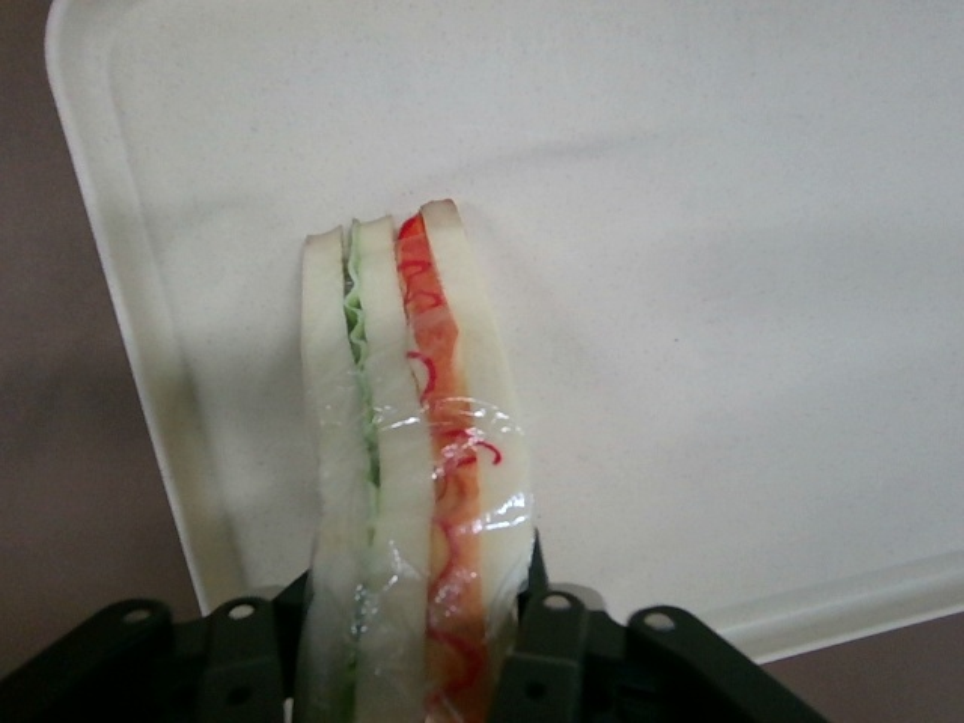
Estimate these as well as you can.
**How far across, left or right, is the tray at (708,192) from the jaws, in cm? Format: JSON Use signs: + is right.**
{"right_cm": 9.0}

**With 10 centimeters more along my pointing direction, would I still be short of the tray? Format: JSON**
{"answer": false}

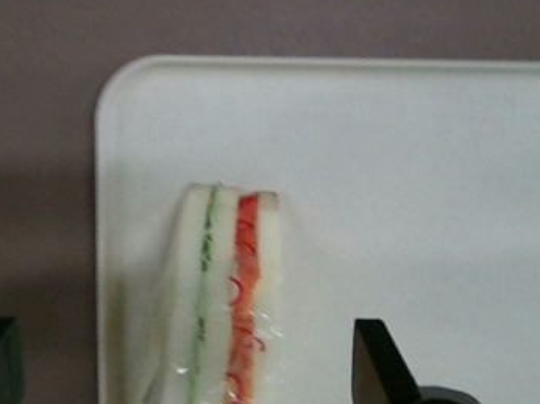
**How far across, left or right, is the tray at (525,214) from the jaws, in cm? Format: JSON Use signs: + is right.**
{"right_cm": 18.0}

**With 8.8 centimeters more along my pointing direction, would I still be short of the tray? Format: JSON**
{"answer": true}

